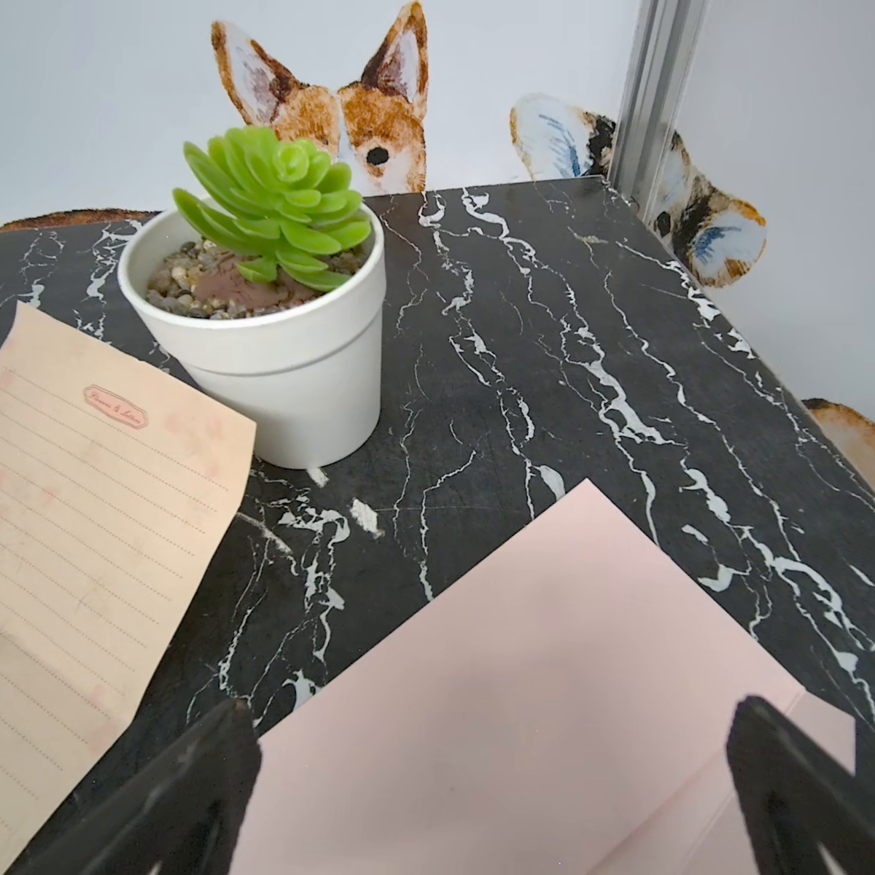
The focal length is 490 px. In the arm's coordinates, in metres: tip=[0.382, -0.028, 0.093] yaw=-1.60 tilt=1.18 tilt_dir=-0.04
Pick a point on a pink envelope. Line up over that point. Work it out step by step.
Pink envelope: pixel (517, 739)
Spot straight below the gripper: (487, 792)
Error right in the image ≈ 0.010 m
Error up in the image ≈ 0.014 m
Image right, in the arm's axes = (cos(yaw), sin(yaw)) = (cos(-1.60), sin(-1.60)) = (-0.029, -1.000)
Image up, in the arm's axes = (-sin(yaw), cos(yaw)) = (1.000, -0.029)
Move = error right × image right + error up × image up = 0.010 × (-0.029, -1.000) + 0.014 × (1.000, -0.029) = (0.014, -0.010) m
Target = tip + move = (0.382, -0.028) + (0.014, -0.010) = (0.396, -0.038) m
Length of the move = √(0.014² + (-0.010)²) = 0.017 m
Lined up already (within 0.02 m)? 0.017 < 0.02, so yes
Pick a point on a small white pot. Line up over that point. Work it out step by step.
Small white pot: pixel (289, 366)
Spot straight below the gripper: (487, 792)
Error right in the image ≈ -0.072 m
Error up in the image ≈ 0.105 m
Image right, in the arm's axes = (cos(yaw), sin(yaw)) = (cos(-1.60), sin(-1.60)) = (-0.029, -1.000)
Image up, in the arm's axes = (-sin(yaw), cos(yaw)) = (1.000, -0.029)
Move = error right × image right + error up × image up = -0.072 × (-0.029, -1.000) + 0.105 × (1.000, -0.029) = (0.107, 0.069) m
Target = tip + move = (0.382, -0.028) + (0.107, 0.069) = (0.489, 0.041) m
Length of the move = √(0.107² + 0.069²) = 0.127 m
Lined up already (within 0.02 m)? 0.127 ≥ 0.02, so no
